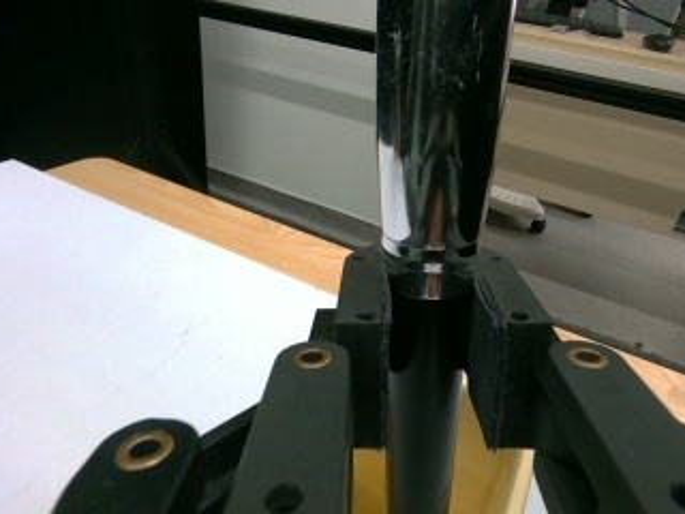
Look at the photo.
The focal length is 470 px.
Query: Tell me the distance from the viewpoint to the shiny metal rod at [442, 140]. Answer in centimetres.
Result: 7.4 cm
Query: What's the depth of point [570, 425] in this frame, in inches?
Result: 2.3 in
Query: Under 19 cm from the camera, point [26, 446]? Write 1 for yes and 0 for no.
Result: 0
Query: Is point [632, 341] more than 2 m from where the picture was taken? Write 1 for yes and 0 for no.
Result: 0
